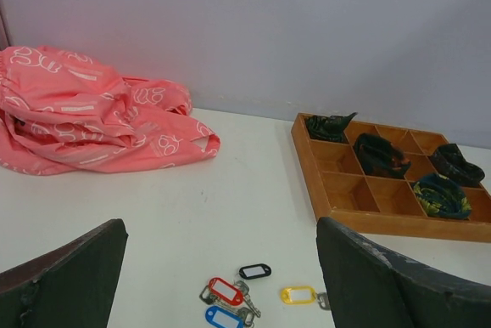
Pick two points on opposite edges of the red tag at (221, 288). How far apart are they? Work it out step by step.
Actual size: about 4.8 cm
Edges: (209, 281), (242, 301)
Size in pixels = sqrt((242 - 209)^2 + (301 - 281)^2) = 39 px
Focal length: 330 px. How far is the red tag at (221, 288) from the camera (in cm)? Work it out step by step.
Depth = focal length * actual size / size in pixels = 330 * 4.8 / 39 = 40.6 cm
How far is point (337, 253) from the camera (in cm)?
12.0
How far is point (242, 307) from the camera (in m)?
0.42
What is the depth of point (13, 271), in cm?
8.9
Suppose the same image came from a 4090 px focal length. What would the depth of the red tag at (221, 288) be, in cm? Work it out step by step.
Depth = focal length * actual size / size in pixels = 4090 * 4.8 / 39 = 503.4 cm
